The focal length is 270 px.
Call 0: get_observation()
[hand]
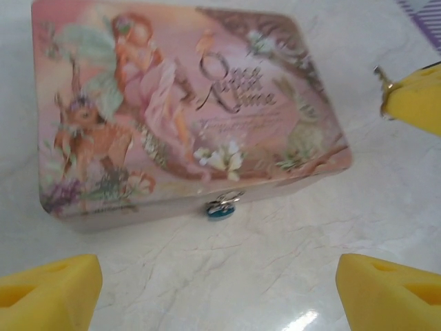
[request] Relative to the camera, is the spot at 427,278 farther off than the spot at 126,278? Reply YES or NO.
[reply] NO
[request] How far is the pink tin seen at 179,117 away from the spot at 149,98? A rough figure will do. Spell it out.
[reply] three centimetres
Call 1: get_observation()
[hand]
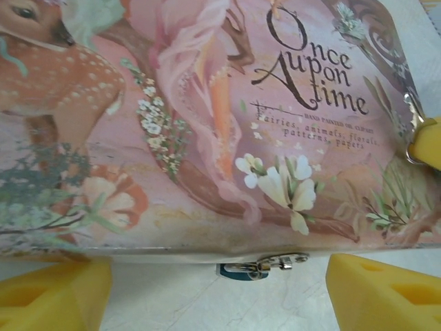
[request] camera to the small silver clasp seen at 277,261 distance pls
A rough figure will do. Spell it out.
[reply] ten centimetres
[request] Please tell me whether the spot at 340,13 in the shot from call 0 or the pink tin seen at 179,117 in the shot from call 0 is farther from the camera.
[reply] the spot at 340,13 in the shot from call 0
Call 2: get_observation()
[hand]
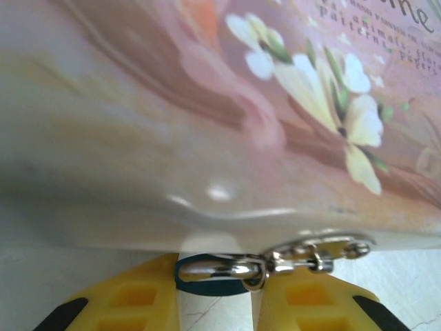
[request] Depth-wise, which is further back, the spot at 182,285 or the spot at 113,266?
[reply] the spot at 113,266
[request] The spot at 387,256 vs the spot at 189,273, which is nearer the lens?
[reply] the spot at 189,273
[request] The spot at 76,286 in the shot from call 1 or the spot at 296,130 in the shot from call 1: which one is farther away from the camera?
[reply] the spot at 296,130 in the shot from call 1
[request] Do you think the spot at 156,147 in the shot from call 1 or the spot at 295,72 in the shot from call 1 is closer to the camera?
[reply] the spot at 156,147 in the shot from call 1
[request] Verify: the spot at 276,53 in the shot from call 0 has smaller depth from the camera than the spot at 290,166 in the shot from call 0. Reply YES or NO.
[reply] NO
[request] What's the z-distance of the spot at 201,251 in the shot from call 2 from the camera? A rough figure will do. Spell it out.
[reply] six centimetres
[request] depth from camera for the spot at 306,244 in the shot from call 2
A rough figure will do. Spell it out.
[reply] six centimetres
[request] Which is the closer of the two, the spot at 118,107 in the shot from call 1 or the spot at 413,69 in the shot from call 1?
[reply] the spot at 118,107 in the shot from call 1
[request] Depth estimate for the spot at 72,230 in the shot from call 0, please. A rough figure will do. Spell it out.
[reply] twenty-three centimetres
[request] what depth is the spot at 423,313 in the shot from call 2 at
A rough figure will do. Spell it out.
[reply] seventeen centimetres
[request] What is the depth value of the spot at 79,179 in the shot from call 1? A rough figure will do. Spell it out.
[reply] seven centimetres
